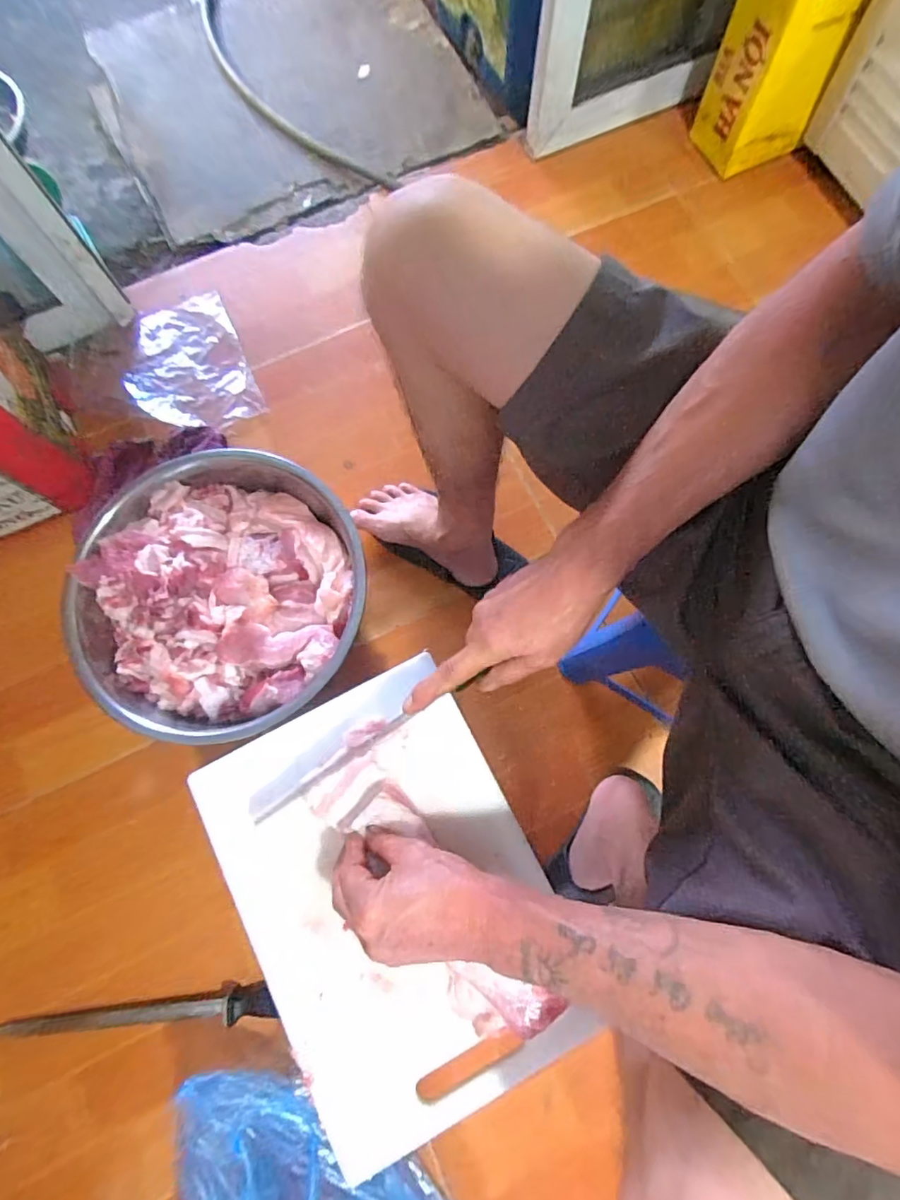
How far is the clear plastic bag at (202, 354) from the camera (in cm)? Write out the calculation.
Endpoints: (171, 307), (223, 433)
Actual size ≈ 22.3 cm
Apparent size = √((223 - 171)² + (433 - 307)²) = 136 px
Focal length ≈ 540 px
Distance = focal length · actual size / apparent size = 540 · 22.3 / 136 = 88.5 cm
